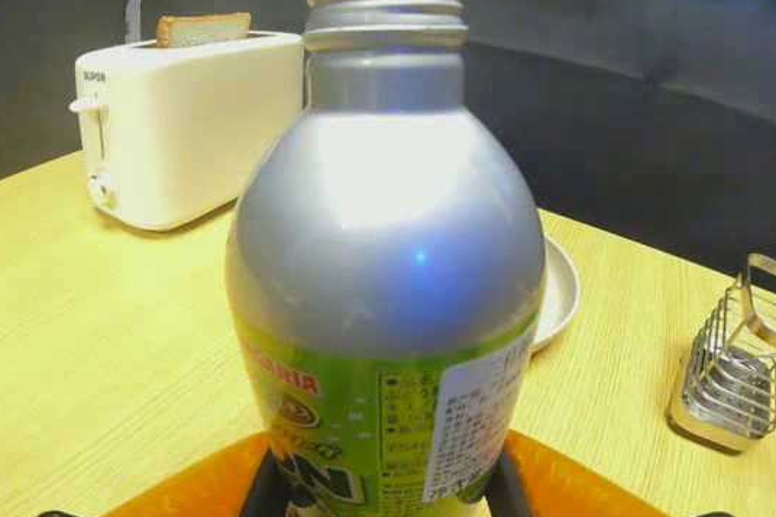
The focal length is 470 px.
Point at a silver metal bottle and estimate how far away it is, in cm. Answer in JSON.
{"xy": [385, 236], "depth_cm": 6.9}
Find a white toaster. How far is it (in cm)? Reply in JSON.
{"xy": [186, 110], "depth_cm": 35.2}
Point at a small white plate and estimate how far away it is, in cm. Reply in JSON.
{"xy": [559, 272], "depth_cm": 32.9}
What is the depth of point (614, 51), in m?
0.45
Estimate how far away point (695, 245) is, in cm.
48.9
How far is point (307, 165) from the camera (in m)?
0.07
